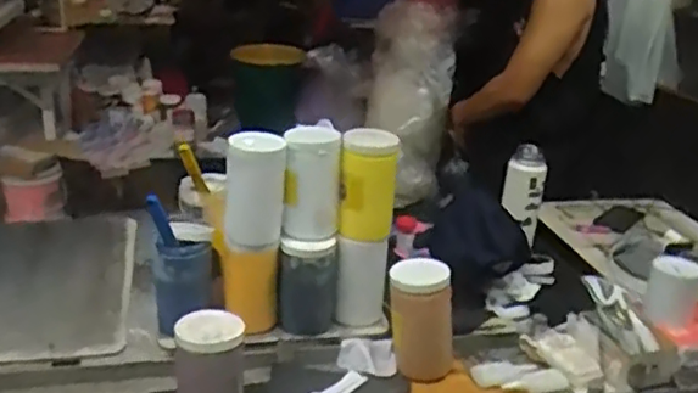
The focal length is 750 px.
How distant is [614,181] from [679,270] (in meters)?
1.288

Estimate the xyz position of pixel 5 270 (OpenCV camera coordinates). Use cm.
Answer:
(-69.6, 15.1, 151.9)

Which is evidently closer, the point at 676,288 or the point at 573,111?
the point at 676,288

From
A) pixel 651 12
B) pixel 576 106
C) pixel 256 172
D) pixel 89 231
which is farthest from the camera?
pixel 651 12

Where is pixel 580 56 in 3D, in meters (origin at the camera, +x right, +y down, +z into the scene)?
(0.553, -0.335, 1.794)

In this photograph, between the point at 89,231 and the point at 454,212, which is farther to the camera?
the point at 89,231

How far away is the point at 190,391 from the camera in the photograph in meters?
1.177

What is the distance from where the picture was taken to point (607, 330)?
122.3cm

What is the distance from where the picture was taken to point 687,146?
95.12 inches

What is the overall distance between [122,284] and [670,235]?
1.175 metres

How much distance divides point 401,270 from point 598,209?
92.2 centimetres

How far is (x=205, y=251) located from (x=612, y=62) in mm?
1846

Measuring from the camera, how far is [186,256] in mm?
1241

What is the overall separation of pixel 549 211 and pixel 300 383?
909 mm

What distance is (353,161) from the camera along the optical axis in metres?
1.212

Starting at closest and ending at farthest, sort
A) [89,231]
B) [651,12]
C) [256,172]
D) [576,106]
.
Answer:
1. [256,172]
2. [89,231]
3. [576,106]
4. [651,12]

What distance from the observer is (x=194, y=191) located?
1578mm

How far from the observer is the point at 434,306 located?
3.805ft

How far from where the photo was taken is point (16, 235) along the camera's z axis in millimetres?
1575

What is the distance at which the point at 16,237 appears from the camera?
5.150ft

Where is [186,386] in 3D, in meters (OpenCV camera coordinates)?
(-0.253, 0.296, 1.170)

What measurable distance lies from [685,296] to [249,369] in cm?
74.1

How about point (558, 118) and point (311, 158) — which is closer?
point (311, 158)
